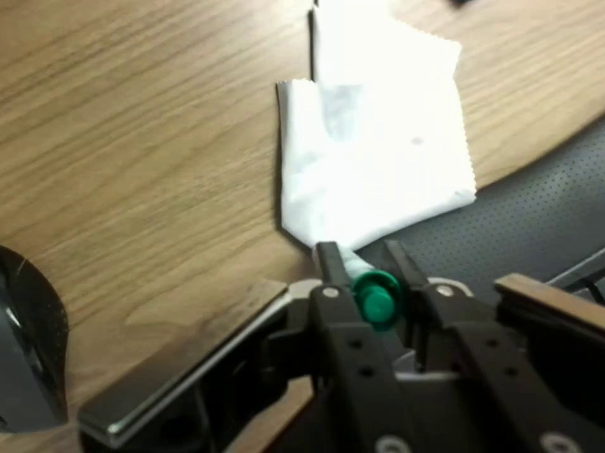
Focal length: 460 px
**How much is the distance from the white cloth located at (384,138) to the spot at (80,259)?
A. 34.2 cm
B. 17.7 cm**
B

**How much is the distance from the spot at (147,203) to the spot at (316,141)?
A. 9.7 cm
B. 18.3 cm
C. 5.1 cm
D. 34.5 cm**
A

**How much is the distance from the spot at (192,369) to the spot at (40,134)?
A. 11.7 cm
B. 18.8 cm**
B

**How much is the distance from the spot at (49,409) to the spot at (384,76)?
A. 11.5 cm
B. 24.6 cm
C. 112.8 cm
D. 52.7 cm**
B

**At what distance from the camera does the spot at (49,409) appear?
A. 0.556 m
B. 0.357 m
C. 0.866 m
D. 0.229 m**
D

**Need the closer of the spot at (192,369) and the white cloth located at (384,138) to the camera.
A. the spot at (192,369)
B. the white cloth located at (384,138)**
A

